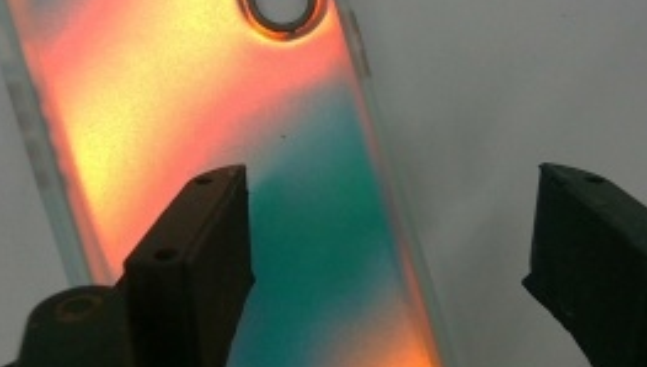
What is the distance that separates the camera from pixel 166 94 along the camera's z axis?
129mm

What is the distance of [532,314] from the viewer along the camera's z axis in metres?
0.138

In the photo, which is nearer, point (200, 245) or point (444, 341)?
point (200, 245)

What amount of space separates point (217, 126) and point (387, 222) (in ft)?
0.157

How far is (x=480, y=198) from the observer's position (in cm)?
13.6

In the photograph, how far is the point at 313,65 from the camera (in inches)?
5.17

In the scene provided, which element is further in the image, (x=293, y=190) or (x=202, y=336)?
(x=293, y=190)

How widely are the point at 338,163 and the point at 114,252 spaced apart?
57 millimetres

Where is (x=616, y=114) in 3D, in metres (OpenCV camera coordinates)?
(0.079, -0.018, 0.139)

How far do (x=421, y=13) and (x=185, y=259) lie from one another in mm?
93

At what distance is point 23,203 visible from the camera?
0.127 m

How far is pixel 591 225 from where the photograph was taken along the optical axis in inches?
3.18

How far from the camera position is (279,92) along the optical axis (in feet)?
0.429

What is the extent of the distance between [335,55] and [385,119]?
0.020 meters

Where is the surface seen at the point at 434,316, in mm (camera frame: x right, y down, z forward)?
(28, 34, 136)

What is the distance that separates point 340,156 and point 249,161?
0.022m

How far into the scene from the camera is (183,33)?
0.128 metres

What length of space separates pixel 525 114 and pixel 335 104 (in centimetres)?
5.0

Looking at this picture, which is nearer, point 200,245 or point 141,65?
point 200,245

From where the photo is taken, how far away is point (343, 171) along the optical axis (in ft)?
0.436

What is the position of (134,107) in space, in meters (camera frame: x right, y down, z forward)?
(-0.045, -0.018, 0.128)
